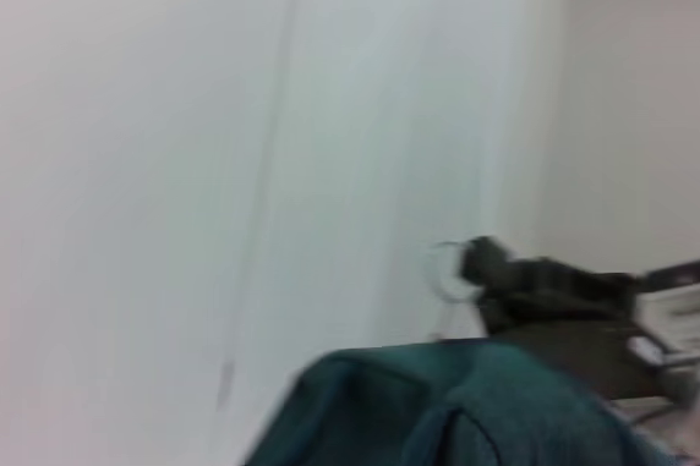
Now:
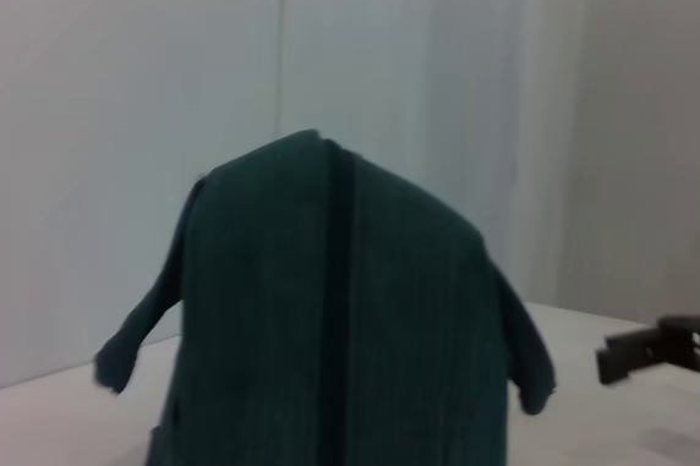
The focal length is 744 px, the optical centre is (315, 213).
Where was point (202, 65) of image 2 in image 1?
[163, 234]
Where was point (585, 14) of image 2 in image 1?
[532, 226]
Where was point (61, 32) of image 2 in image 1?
[19, 184]
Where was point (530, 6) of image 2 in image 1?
[484, 213]
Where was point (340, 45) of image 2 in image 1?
[305, 229]
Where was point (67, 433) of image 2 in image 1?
out of view
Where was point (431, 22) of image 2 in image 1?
[393, 217]
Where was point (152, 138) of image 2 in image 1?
[94, 307]
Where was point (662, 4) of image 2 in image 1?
[606, 228]
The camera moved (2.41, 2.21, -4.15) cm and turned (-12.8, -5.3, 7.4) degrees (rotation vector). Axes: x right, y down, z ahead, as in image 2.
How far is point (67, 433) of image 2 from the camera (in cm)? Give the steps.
Same point in image 1: out of view, so can't triangulate
Depth by eye ≈ 47.0 cm
